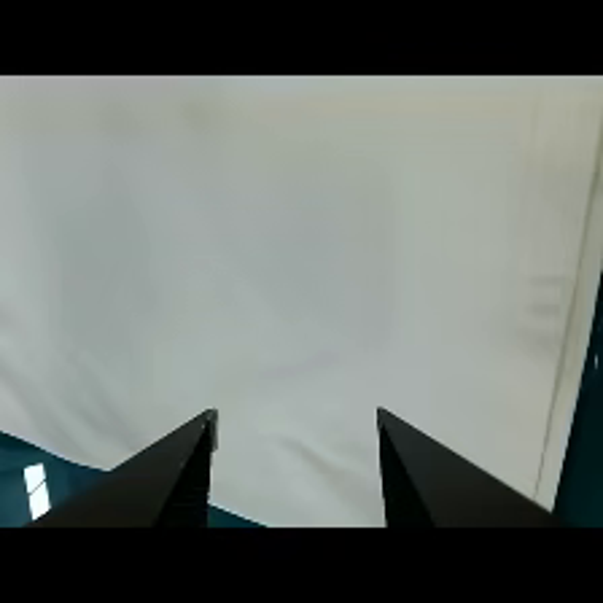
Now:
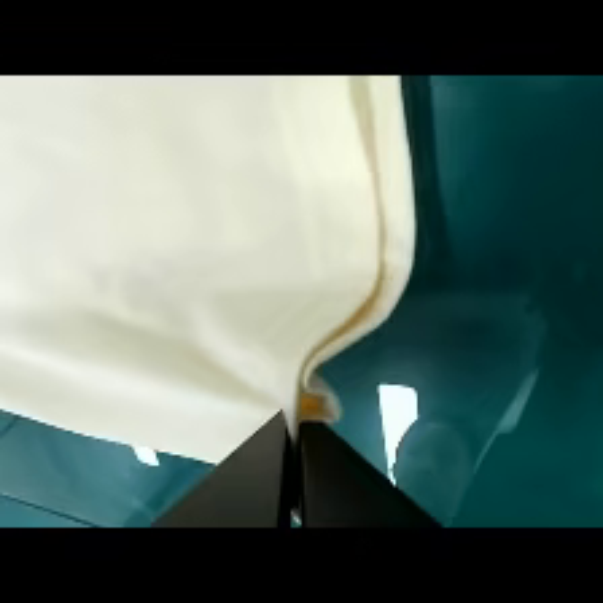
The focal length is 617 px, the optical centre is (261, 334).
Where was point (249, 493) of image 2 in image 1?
on the gripper
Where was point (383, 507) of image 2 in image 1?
on the gripper
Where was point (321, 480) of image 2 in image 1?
on the gripper
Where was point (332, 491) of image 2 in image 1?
on the gripper
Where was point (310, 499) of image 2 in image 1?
on the gripper
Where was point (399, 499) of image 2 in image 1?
on the gripper
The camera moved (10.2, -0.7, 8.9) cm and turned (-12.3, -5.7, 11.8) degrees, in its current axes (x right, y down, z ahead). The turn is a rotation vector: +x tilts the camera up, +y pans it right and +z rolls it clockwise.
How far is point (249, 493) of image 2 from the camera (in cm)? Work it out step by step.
Match in image 1: it moves with the camera, so can't triangulate
Depth by eye ≈ 11.6 cm
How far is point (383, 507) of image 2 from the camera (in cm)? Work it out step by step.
Match in image 1: it moves with the camera, so can't triangulate
Depth by eye ≈ 11.2 cm
